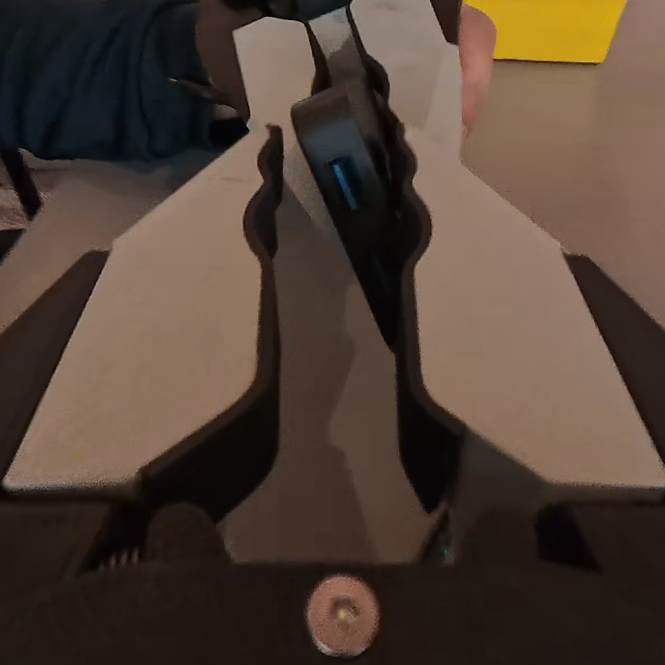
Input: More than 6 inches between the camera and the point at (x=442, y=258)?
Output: No
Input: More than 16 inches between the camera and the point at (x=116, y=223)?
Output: No
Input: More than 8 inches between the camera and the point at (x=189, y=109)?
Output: Yes
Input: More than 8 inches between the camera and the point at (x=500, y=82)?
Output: Yes
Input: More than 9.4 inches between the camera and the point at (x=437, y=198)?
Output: No
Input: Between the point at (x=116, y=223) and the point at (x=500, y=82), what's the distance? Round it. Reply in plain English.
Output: About 10 inches apart.
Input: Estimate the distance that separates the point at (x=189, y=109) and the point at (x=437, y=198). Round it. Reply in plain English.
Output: That's roughly 11 inches.
